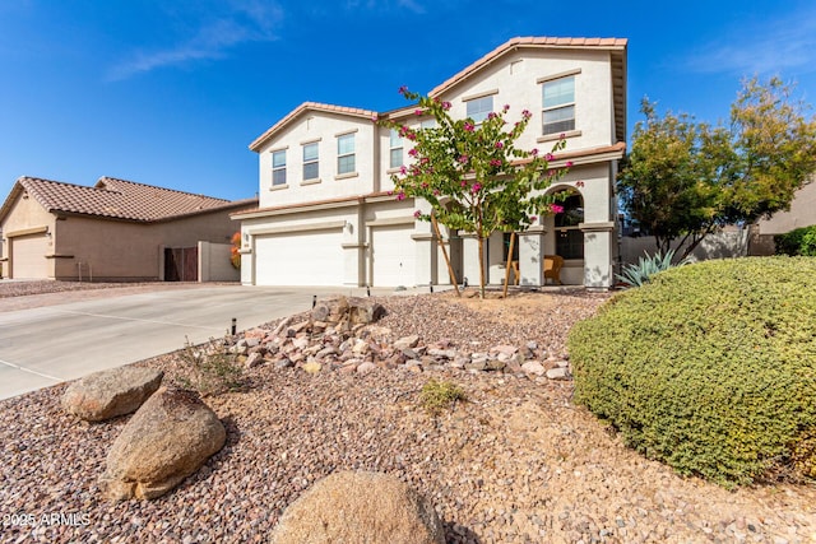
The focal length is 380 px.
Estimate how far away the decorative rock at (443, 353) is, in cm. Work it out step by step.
Edges: (427, 352), (456, 354)
True size ≈ 38.2 cm
Size in pixels = sqrt((456 - 427)^2 + (354 - 352)^2) = 29 px
Depth = focal length * true size / size in pixels = 380 * 38.2 / 29 = 500.6 cm
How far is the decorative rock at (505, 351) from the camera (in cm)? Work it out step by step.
Edges: (490, 348), (515, 353)
True size ≈ 33.3 cm
Size in pixels = sqrt((515 - 490)^2 + (353 - 348)^2) = 25 px
Depth = focal length * true size / size in pixels = 380 * 33.3 / 25 = 506.2 cm
